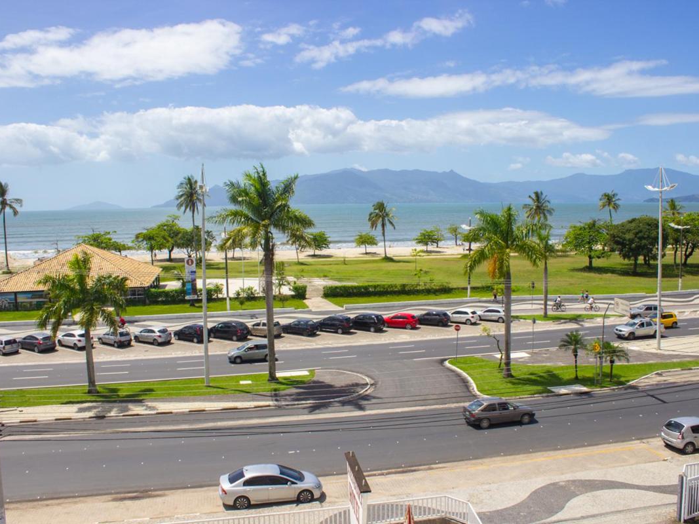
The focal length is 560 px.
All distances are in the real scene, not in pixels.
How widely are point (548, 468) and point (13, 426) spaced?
2316cm

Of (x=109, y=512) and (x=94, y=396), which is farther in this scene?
(x=94, y=396)

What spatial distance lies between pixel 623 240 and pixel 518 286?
2242cm

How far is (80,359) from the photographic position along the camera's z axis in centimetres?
3951

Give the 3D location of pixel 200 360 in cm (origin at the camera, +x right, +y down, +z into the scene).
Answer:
(-1041, 688, 3871)

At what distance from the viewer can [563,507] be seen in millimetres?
17152

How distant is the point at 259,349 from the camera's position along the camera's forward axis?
37630 mm

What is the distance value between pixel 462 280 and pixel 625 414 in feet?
142

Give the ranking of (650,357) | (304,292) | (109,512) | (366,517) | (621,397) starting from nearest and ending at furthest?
1. (366,517)
2. (109,512)
3. (621,397)
4. (650,357)
5. (304,292)

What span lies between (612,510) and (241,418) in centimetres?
1618

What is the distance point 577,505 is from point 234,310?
40.6m

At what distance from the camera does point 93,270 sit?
55.0 metres

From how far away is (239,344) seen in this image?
4331 cm

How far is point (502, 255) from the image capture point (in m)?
30.1

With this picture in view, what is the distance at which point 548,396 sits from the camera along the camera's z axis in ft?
95.1

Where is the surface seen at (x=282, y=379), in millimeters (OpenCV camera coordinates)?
(-3955, 6891, 32545)

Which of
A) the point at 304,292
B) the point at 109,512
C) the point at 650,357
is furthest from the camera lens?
the point at 304,292

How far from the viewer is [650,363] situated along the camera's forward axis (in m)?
34.5

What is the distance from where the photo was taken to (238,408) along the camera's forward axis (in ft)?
90.4

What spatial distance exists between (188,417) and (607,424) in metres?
19.3

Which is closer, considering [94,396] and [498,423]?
[498,423]

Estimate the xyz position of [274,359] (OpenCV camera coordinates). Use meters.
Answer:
(-4.30, 5.59, 31.72)

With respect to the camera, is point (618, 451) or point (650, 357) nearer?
point (618, 451)
